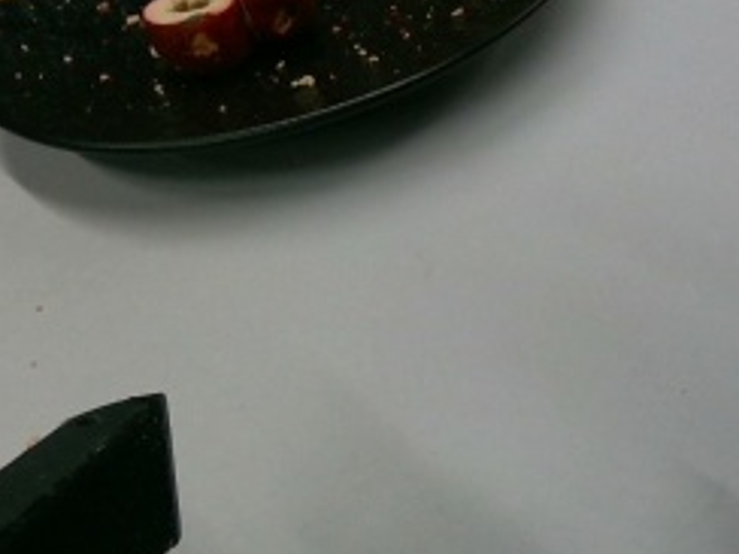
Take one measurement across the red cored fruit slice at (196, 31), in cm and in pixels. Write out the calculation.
True span ≈ 2.7 cm
Endpoints: (149, 31), (249, 31)
Span in pixels = 249 − 149 = 100 px
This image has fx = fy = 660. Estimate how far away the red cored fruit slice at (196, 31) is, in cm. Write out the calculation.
Depth = focal length × true span ÷ span in pixels = 660 × 2.7 ÷ 100 = 17.8 cm
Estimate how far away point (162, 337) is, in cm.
15.4
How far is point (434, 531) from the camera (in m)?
0.119
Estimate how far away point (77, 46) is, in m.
0.210
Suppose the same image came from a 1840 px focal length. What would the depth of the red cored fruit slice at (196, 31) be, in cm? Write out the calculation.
Depth = focal length × true span ÷ span in pixels = 1840 × 2.7 ÷ 100 = 49.7 cm
